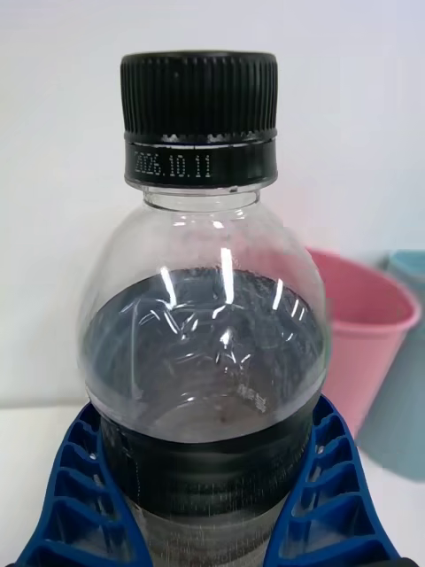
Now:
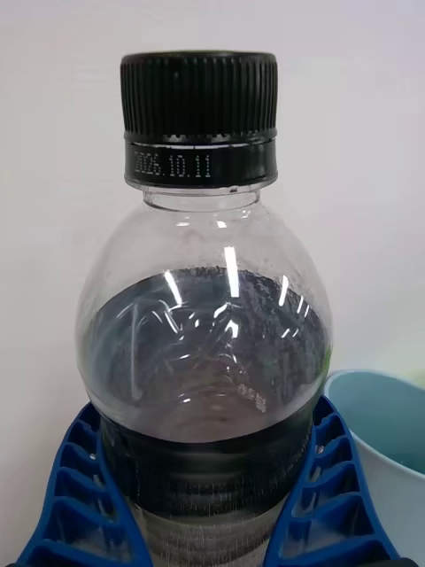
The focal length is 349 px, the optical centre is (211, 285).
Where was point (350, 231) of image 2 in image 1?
out of view
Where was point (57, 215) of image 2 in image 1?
[164, 45]
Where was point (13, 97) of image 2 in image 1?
out of view
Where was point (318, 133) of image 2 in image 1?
out of view
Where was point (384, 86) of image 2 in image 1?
out of view
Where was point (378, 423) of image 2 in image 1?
out of view
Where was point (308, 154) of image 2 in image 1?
out of view
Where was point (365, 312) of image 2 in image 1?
out of view
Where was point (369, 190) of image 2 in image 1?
out of view
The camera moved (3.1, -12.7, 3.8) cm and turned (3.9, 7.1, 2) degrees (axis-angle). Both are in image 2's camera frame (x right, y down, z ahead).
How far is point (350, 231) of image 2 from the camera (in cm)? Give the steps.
Match in image 1: out of view, so can't triangulate
Depth ≈ 35.3 cm
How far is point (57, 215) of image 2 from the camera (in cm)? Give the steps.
Match in image 1: (164, 45)
Lens distortion: small
Without the rotation = (164, 45) rotated by (-3.9, -7.1, -2) degrees = (114, 75)
Parallax in y = 75 − 215 = -140 px
Pixels from centre = 75 − 285 = -210 px
Depth = (focal length × move down − pixels from centre × move ahead) ÷ parallax = (349 × (-12.7) − (-210) × 3.8) ÷ (-140) = (-4432.3 − (-798)) ÷ (-140) = -3634.3 ÷ (-140) = 26.0 cm
